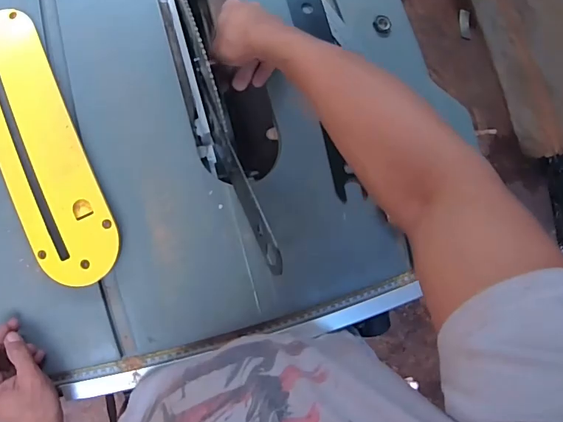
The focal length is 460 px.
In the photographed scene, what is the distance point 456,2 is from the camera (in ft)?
5.309

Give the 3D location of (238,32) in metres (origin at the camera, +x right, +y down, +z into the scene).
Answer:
(-0.040, -0.176, 0.424)

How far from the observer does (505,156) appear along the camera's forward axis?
1654mm

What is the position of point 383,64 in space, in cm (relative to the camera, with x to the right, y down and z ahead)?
(13.3, -18.1, 54.3)

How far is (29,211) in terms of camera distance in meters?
0.421

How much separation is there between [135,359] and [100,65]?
339mm

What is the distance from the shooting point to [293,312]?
529mm

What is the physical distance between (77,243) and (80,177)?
6.9 centimetres

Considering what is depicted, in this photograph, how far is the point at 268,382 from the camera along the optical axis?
13.51 inches

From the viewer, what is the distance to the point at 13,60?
0.424m

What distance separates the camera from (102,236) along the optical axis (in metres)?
0.442

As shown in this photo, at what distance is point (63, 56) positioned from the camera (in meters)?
0.458

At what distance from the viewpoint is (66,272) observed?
1.427 feet

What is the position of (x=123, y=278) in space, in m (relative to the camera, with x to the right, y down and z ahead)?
(-0.167, 0.074, 0.463)
